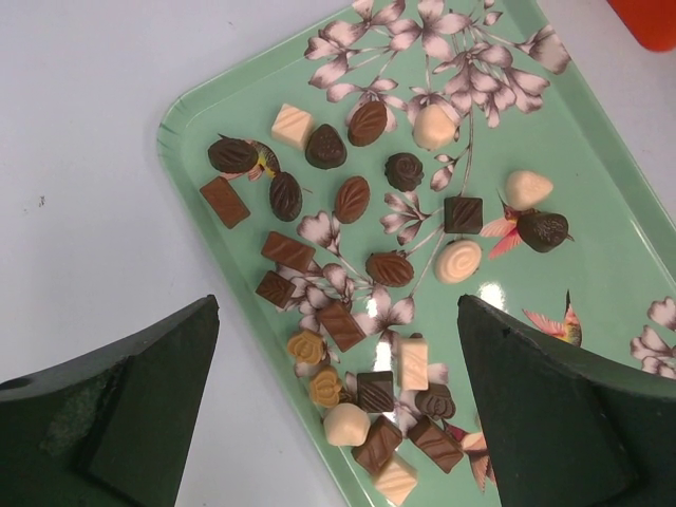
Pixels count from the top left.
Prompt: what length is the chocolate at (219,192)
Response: 35 millimetres

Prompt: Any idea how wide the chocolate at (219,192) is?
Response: 20 millimetres

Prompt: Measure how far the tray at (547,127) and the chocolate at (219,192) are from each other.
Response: 256 millimetres

